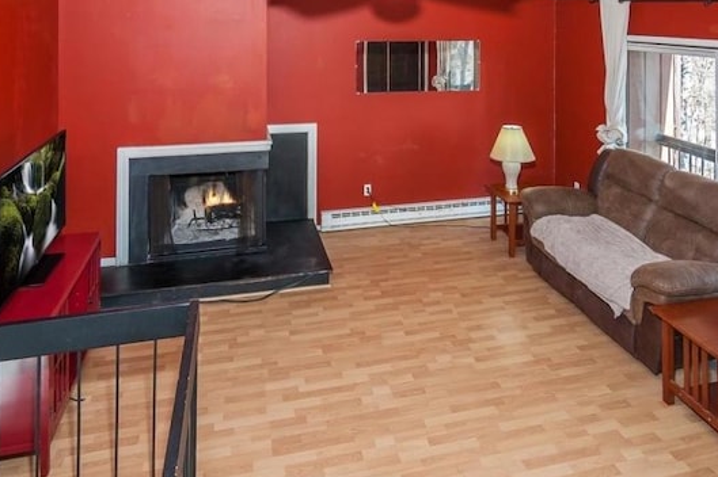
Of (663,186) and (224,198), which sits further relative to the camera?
(224,198)

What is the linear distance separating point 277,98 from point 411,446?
397 centimetres

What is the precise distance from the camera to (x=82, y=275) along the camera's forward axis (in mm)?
3642

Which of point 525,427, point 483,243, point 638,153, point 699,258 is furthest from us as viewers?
point 483,243

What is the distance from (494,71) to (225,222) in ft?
10.5

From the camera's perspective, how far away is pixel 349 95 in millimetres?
6228

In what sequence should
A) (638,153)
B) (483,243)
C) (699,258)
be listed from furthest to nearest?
1. (483,243)
2. (638,153)
3. (699,258)

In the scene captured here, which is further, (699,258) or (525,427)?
(699,258)

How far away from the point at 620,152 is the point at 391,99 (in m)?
2.31

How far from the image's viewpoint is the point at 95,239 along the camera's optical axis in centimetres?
407

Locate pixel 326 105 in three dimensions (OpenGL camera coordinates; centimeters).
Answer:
(-31, 127, -619)

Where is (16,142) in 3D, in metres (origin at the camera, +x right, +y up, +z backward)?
(-1.94, 0.54, -3.72)

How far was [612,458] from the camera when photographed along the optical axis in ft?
9.32

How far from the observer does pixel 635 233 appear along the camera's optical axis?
4471 millimetres

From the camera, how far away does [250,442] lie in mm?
3033

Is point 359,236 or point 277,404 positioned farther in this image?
point 359,236

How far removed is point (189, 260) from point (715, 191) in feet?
12.1

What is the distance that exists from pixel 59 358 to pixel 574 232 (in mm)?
3335

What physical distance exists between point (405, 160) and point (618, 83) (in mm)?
2095

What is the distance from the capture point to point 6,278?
9.54ft

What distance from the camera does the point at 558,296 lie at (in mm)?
4666

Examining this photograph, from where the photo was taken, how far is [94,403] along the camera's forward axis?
3.38 metres

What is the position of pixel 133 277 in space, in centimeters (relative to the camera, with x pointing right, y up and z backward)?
(-163, -28, -471)
